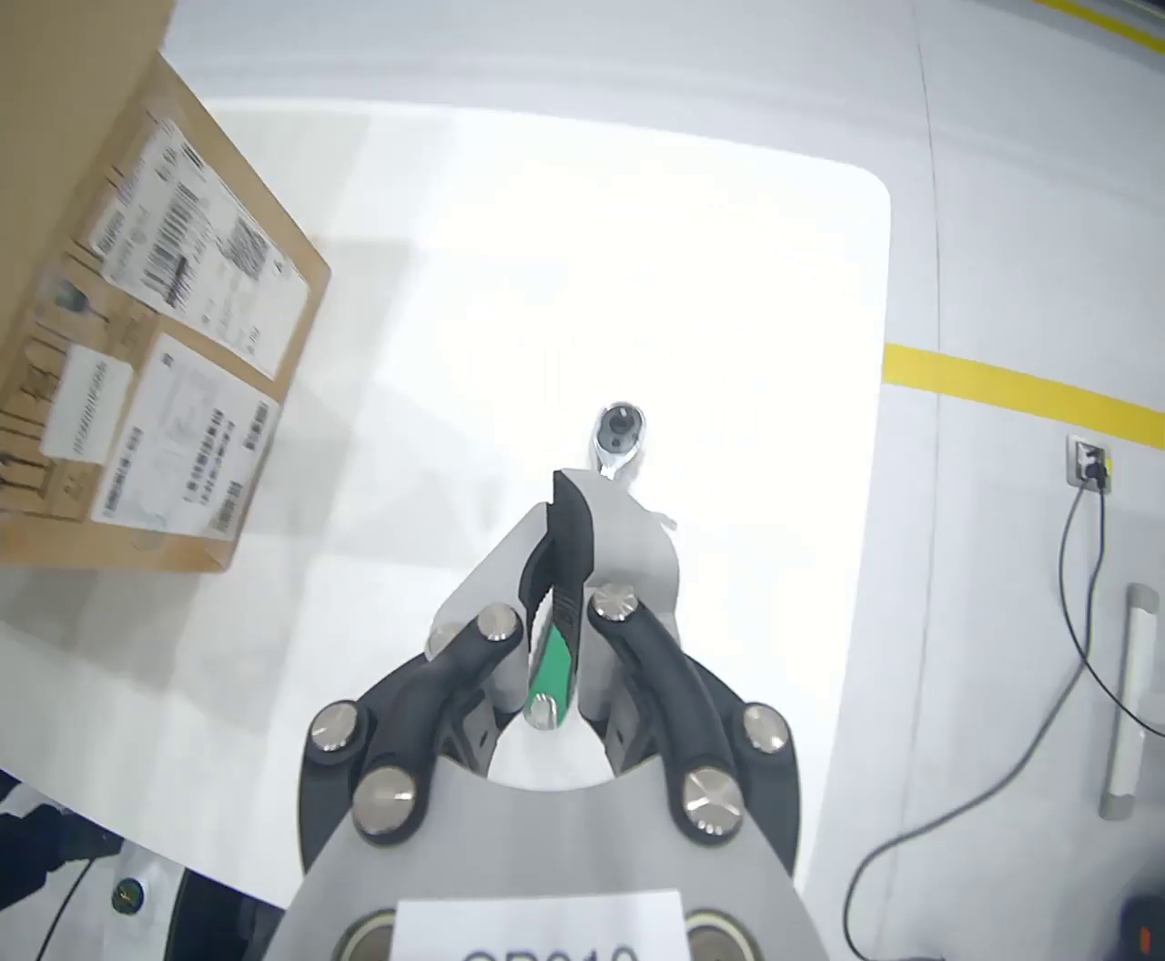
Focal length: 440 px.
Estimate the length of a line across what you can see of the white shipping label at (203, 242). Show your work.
Physical span ≈ 11.8 cm
Edge pixels: (119, 188), (303, 306)
Span in the image = √((303 − 119)² + (306 − 188)²) = 219 px
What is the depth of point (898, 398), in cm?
89.4
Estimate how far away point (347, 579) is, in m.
0.284
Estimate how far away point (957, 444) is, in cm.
86.4
